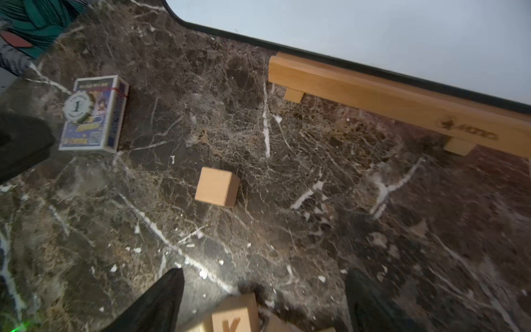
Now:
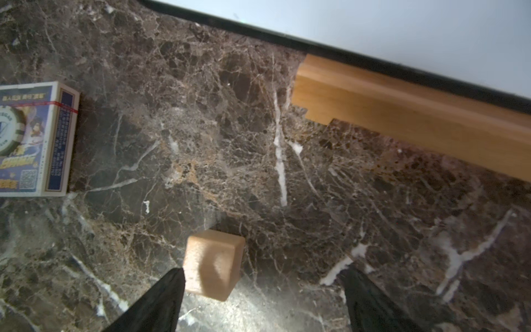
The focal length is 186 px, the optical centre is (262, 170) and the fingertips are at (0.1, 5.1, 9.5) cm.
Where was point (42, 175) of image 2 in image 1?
[104, 135]
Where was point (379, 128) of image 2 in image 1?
[329, 96]
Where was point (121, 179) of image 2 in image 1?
[155, 141]
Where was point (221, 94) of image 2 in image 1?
[227, 84]
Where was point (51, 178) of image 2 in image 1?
[109, 138]
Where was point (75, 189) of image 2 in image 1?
[123, 148]
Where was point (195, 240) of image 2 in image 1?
[205, 170]
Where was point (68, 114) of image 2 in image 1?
[121, 97]
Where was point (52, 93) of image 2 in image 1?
[113, 82]
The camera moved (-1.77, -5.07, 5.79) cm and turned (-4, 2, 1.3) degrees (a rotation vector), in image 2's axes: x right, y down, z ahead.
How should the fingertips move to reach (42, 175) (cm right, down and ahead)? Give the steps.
Match in image 1: (104, 135)
Lens distortion: small
Corrected for the turn = (104, 135) rotated by (4, -2, -1.3) degrees = (89, 124)
Shift in y = 124 − 175 = -51 px
Pixels from centre = 124 − 170 = -46 px
Depth = (focal length × move down − pixels from centre × move ahead) / shift = (186 × (-5.07) − (-46) × 5.79) / (-51) = (-943.02 − (-266.34)) / (-51) = -676.68 / (-51) = 13.3 cm
Right of the camera = (x − centre x) × depth / focal length = (42 − 262) × 13.3 / 186 = -15.7 cm
Down from the camera = (y − centre y) × depth / focal length = (175 − 170) × 13.3 / 186 = 0.4 cm
Offset = (right, down, depth) − fingertips = (-15.7, 0.4, 13.3) − (0.1, 5.1, 9.5) = (-15.8, -4.7, 3.8) cm
Between the fingers? no
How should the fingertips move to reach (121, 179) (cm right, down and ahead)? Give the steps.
Match in image 1: (155, 141)
Lens distortion: small, but non-square pixels can throw off triangulation
Estimated depth ≈ 15.4 cm
Right of the camera = (x − centre x) × depth / focal length = (121 − 262) × 15.4 / 186 = -11.7 cm
Down from the camera = (y − centre y) × depth / focal length = (179 − 170) × 15.4 / 186 = 0.7 cm
Offset = (right, down, depth) − fingertips = (-11.7, 0.7, 15.4) − (0.1, 5.1, 9.5) = (-11.8, -4.4, 5.9) cm
Between the fingers? no
